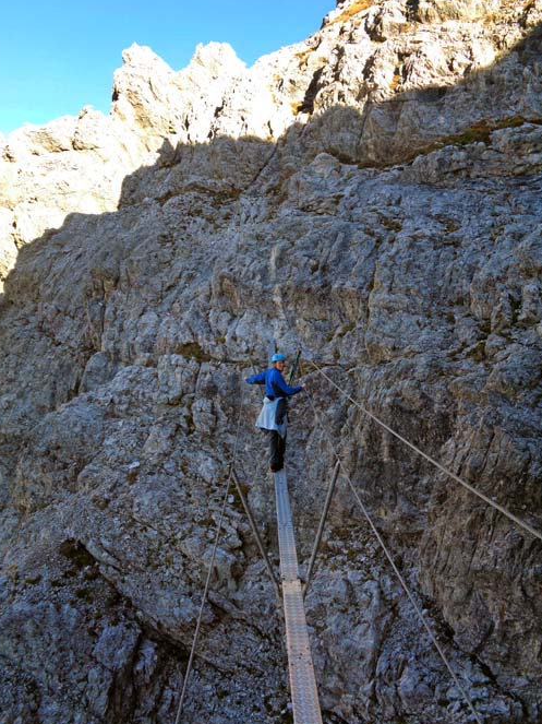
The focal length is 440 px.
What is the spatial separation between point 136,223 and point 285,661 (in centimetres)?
2304

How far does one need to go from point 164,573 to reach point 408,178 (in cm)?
1632

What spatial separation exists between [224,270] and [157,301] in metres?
4.26

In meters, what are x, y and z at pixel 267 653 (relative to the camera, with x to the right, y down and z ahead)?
(-0.08, 6.76, 10.01)

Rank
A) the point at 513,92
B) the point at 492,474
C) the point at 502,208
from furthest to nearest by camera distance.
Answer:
the point at 513,92
the point at 502,208
the point at 492,474

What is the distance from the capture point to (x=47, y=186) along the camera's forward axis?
30.8 metres

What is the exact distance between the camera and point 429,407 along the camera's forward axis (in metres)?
10.5

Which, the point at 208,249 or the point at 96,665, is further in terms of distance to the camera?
the point at 208,249

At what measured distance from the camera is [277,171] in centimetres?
2263

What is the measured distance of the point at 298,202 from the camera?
1946cm

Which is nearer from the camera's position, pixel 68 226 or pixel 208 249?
pixel 208 249

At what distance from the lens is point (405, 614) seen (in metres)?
8.92

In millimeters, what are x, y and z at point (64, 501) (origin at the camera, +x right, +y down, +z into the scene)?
(-6959, 4716, 14619)

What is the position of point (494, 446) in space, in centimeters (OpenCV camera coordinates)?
(442, 166, 863)

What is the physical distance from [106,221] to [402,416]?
24269 mm

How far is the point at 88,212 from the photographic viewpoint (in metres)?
29.9

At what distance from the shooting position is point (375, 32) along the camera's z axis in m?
22.9

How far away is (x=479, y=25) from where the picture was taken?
1998 cm

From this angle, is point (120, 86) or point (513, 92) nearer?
point (513, 92)

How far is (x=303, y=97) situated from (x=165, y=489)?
74.8 ft

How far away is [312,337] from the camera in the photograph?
14.8m

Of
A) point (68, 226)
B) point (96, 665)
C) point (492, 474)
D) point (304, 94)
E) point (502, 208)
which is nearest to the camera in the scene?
point (492, 474)

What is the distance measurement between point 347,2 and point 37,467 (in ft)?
109
